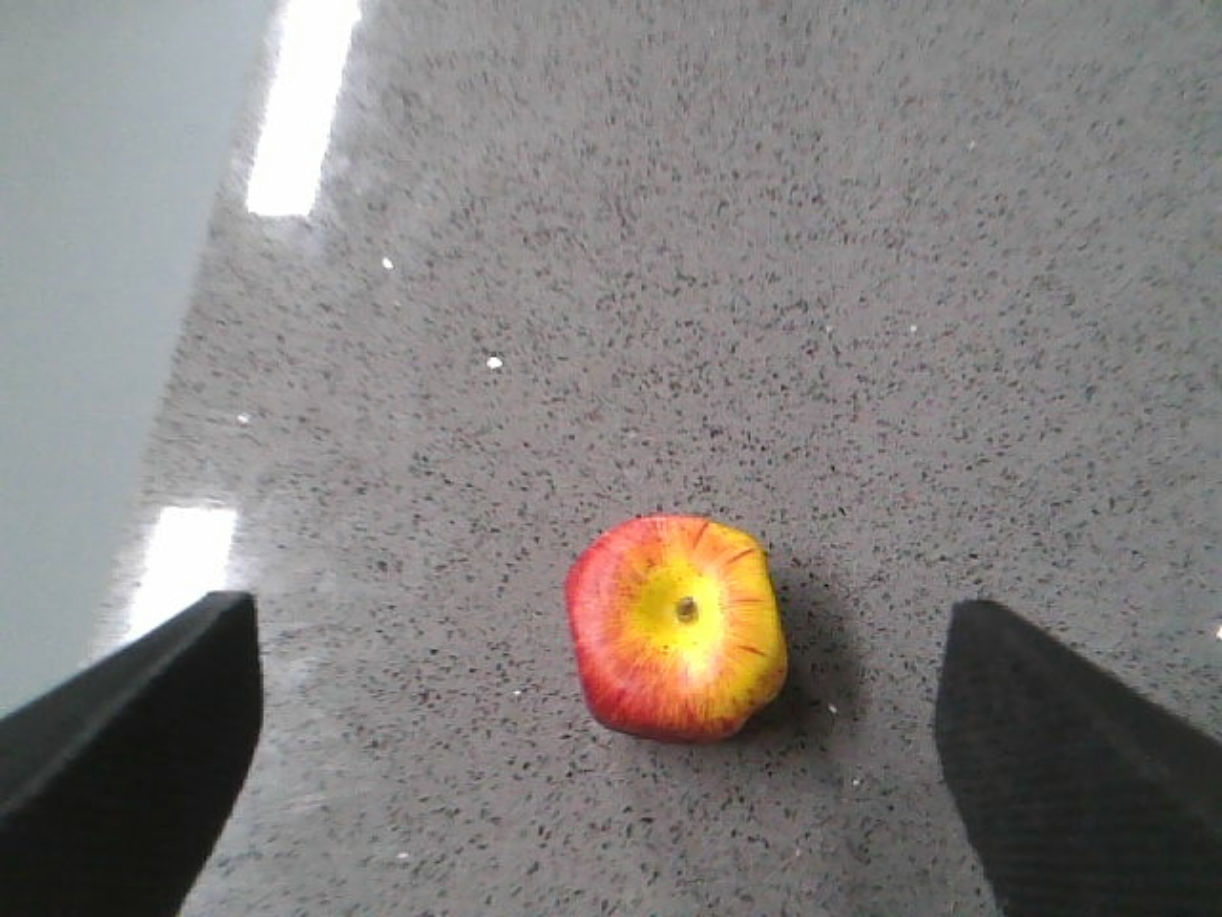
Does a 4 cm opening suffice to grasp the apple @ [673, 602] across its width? no
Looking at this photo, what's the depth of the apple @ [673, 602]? about 27.3 cm
